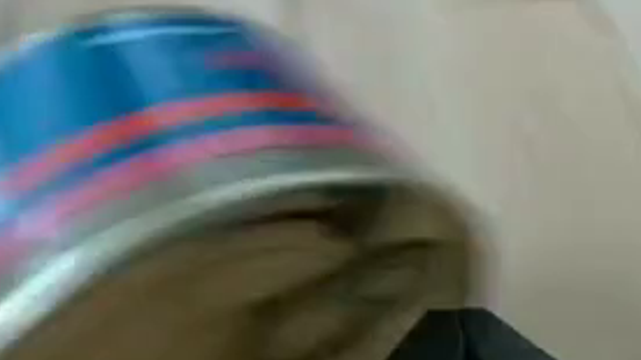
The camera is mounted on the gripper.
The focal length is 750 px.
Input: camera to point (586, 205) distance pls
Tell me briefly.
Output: The z-distance from the camera to point (586, 205) is 0.177 metres.
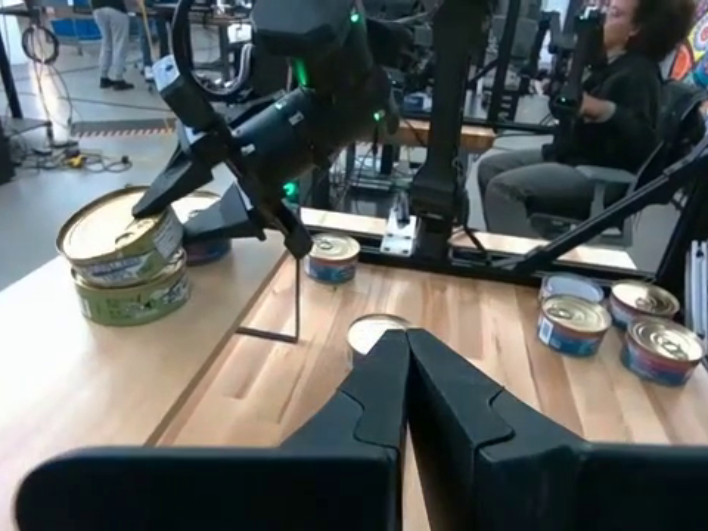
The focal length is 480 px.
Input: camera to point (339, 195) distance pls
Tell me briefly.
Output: The z-distance from the camera to point (339, 195) is 2.547 metres.
